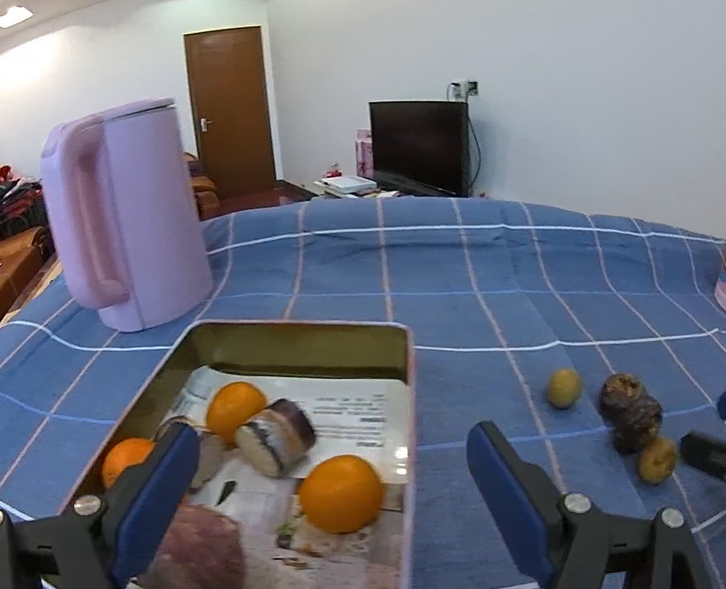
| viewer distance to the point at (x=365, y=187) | 211 cm. |
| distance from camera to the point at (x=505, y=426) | 21 cm. |
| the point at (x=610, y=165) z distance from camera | 106 cm. |
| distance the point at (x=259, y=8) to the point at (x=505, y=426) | 477 cm. |
